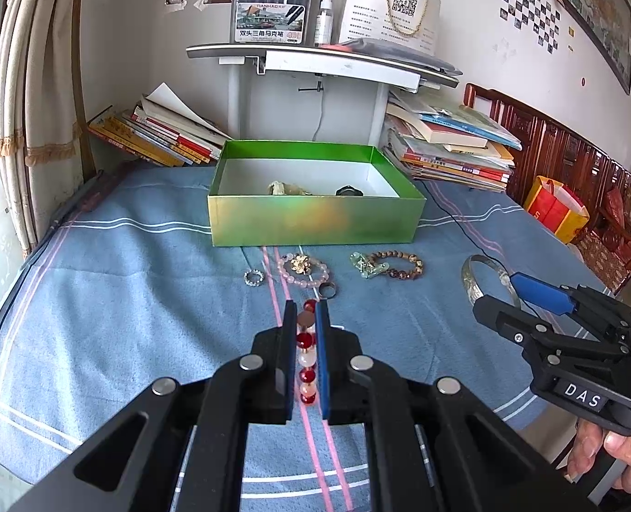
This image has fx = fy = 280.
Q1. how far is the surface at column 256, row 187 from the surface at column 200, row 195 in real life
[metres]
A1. approximately 0.097 metres

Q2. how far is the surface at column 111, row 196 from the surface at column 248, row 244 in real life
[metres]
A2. approximately 0.291 metres

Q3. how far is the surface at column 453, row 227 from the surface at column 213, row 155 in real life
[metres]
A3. approximately 0.470 metres

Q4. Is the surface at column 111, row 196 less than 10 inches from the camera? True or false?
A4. false

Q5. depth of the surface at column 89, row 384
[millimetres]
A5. approximately 171 millimetres

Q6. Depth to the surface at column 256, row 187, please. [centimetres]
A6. approximately 46.3 centimetres

